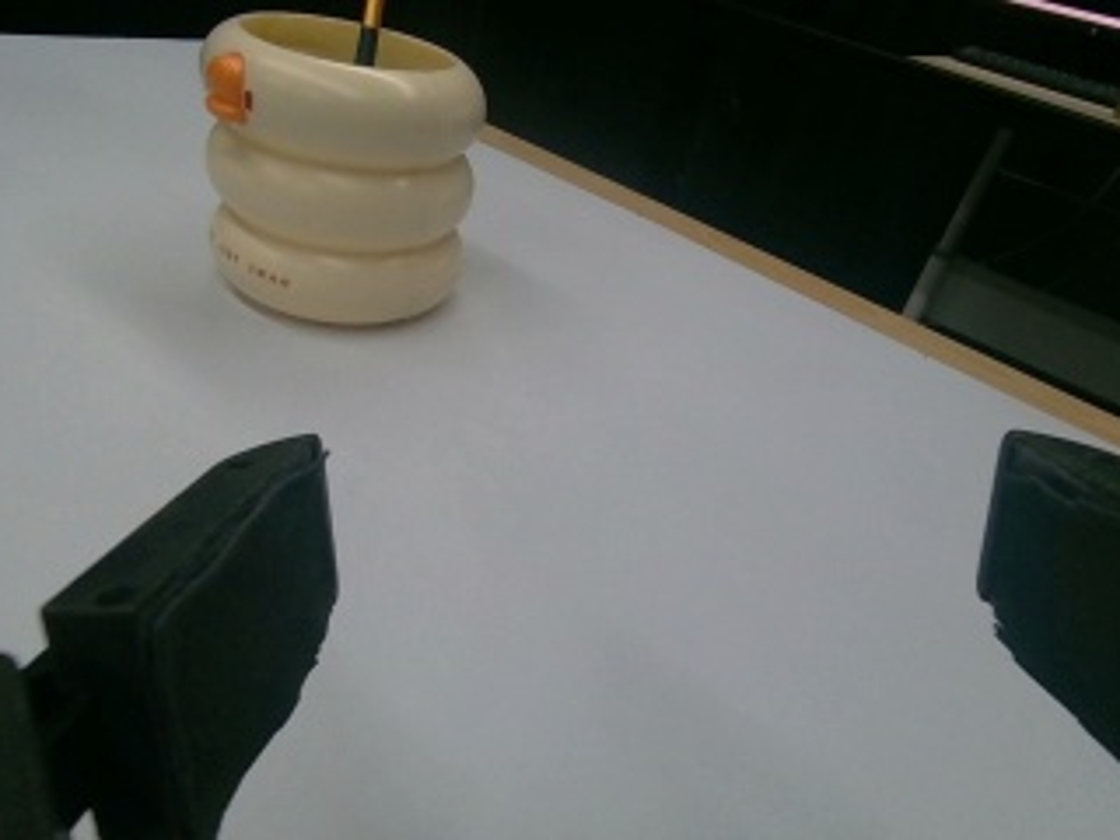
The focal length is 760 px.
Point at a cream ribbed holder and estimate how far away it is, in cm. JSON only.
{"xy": [341, 138], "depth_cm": 26.1}
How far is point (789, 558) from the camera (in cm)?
25.7
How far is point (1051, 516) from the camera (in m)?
0.081
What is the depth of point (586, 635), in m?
0.210
